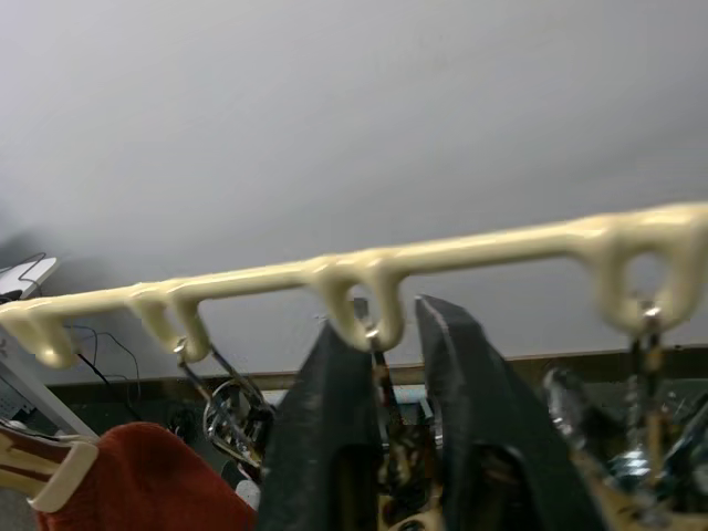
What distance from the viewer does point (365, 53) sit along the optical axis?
71.3 cm

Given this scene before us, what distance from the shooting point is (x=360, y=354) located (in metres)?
0.076

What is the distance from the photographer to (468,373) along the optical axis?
7.0 centimetres

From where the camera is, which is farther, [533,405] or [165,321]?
[165,321]

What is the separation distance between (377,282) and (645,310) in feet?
0.162

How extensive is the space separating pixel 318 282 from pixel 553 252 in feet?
0.138

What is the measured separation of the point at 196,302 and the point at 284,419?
0.036 meters

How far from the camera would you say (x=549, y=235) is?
0.240 feet

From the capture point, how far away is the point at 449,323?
0.261ft

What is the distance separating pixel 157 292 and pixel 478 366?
66 millimetres

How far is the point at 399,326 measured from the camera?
0.083 meters

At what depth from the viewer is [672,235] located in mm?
69

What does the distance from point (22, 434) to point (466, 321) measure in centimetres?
16.6

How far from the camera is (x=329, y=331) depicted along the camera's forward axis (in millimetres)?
80

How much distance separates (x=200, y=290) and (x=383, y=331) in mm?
38

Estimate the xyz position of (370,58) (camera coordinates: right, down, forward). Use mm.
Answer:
(25, -340, 714)

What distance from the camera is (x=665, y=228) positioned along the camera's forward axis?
70mm

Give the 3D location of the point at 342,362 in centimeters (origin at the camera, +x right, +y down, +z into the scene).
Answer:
(-0.2, 1.7, 7.4)

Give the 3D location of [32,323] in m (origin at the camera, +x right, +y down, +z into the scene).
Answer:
(-0.079, 0.015, 0.104)
